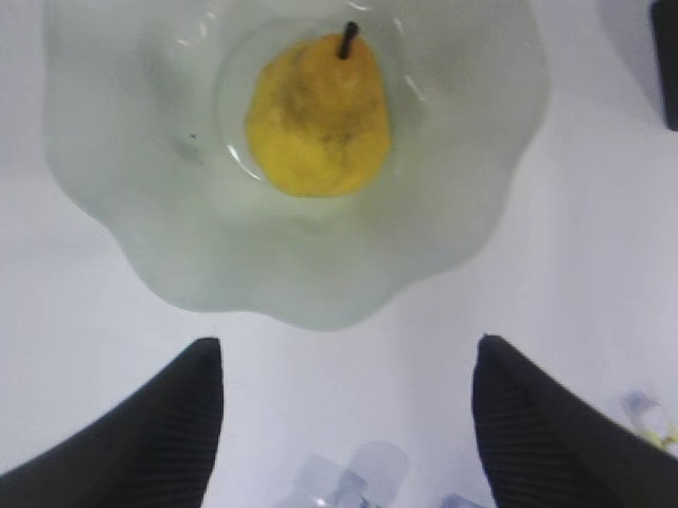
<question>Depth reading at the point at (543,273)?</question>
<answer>295 mm</answer>
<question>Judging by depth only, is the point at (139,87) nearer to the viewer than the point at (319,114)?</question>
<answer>no</answer>
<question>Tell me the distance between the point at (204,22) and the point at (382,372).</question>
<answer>208 mm</answer>
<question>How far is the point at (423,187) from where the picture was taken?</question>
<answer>286 mm</answer>
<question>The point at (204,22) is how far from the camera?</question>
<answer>266 mm</answer>
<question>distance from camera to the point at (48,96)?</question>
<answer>218 mm</answer>
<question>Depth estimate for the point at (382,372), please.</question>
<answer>291 mm</answer>
